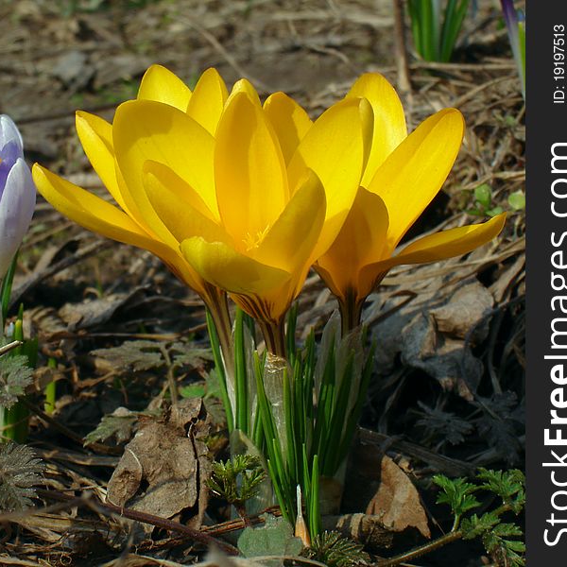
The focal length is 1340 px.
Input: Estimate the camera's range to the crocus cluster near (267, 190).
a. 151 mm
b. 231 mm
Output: b
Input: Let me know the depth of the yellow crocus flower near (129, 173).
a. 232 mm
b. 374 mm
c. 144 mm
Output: a
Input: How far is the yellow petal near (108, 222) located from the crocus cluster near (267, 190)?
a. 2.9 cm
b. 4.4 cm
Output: a
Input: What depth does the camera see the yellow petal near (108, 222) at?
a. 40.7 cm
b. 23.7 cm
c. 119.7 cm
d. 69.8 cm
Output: b
